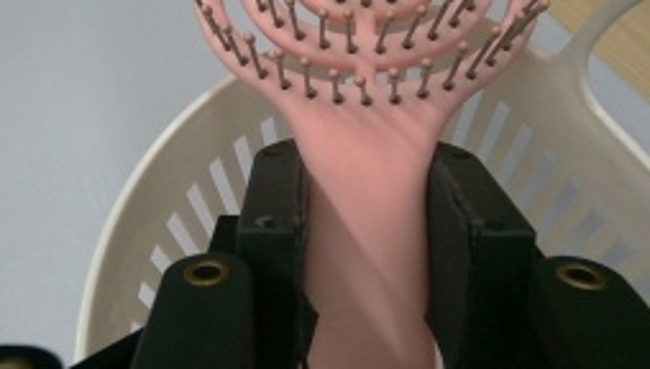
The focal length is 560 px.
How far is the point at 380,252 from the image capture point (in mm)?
86

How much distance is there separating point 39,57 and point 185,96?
0.257ft

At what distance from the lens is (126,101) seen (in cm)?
24.5

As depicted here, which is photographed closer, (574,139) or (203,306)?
(203,306)

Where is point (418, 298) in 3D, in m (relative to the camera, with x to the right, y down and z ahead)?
(0.014, 0.018, 0.089)

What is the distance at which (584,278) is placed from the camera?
70 millimetres

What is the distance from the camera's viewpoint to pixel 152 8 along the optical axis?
27.3 cm

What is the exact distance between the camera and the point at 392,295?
87 mm

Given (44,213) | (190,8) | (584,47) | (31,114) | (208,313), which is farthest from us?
(190,8)

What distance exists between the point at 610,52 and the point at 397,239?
24.8 cm

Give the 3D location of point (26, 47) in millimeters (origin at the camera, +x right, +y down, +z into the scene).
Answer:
(-146, -67, 262)

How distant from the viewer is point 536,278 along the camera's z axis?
0.224 feet

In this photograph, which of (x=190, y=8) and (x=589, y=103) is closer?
(x=589, y=103)

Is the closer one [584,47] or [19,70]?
[584,47]

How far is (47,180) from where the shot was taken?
0.225m

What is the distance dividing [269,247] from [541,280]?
33 millimetres

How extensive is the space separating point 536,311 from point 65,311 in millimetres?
179

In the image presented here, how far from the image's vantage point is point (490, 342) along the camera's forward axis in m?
0.075

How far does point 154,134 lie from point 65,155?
38mm

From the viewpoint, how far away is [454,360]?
78mm

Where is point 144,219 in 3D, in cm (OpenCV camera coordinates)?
(-3.1, 0.6, 9.5)

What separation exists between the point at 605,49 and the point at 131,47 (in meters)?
0.236

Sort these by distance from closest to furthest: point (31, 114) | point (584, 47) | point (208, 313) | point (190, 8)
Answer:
point (208, 313), point (584, 47), point (31, 114), point (190, 8)
